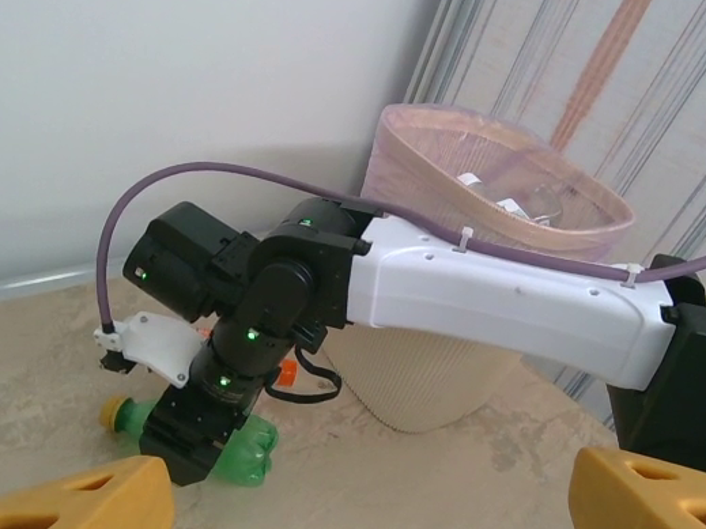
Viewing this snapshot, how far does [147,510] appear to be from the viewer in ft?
0.279

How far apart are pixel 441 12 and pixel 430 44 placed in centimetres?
4.9

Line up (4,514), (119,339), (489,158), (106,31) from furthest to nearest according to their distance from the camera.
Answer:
1. (489,158)
2. (106,31)
3. (119,339)
4. (4,514)

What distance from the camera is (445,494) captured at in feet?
1.817

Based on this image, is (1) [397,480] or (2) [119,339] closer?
(2) [119,339]

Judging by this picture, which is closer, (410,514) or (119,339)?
(119,339)

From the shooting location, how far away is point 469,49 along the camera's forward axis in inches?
33.30

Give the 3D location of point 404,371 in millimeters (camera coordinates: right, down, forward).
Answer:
(55, 115, 563)

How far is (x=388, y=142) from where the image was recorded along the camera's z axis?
1.663ft

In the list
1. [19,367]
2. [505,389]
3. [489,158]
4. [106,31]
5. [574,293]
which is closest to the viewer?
[574,293]

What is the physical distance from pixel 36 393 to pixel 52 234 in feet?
0.868

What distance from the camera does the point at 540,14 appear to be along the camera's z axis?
76.2 centimetres

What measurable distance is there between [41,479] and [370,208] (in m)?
0.358

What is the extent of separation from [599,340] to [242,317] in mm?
214

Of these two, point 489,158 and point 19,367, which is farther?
point 489,158

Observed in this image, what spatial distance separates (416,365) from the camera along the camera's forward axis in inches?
21.65

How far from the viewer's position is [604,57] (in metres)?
0.715

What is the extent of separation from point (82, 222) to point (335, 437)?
17.49 inches

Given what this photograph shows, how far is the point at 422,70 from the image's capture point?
0.892 meters

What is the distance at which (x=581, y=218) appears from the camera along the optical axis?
597mm

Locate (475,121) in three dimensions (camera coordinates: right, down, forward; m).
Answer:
(0.153, -0.178, 0.664)

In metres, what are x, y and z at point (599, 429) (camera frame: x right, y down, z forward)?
(0.344, 0.230, 0.723)

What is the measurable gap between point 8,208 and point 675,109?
834mm
